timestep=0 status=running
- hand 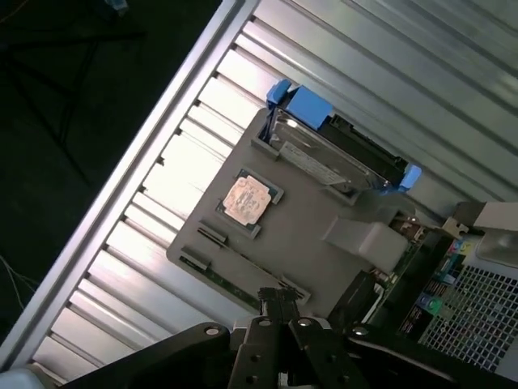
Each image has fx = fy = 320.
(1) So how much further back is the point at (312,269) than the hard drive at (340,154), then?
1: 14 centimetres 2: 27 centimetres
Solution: 1
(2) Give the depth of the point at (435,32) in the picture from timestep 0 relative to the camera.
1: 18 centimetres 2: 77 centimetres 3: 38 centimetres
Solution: 3
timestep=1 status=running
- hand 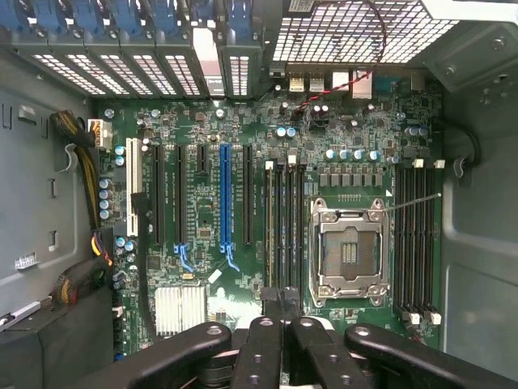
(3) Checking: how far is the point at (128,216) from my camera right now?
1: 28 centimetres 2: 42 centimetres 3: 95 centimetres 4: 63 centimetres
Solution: 1
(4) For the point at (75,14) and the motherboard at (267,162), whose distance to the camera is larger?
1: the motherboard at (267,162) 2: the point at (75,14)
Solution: 1
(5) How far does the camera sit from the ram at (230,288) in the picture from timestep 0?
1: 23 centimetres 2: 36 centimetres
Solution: 2
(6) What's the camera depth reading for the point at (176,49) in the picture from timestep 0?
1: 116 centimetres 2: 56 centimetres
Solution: 1
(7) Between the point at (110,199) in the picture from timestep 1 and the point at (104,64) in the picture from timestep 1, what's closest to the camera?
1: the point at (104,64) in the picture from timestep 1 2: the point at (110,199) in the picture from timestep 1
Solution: 1
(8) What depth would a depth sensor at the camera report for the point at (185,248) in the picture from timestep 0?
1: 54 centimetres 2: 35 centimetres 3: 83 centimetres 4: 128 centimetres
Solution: 2
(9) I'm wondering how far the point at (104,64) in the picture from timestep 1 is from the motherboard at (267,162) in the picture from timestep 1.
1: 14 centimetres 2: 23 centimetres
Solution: 1
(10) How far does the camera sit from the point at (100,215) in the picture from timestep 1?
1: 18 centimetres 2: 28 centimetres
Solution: 2
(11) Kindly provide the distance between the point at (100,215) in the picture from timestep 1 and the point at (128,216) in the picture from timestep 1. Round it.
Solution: 3 centimetres
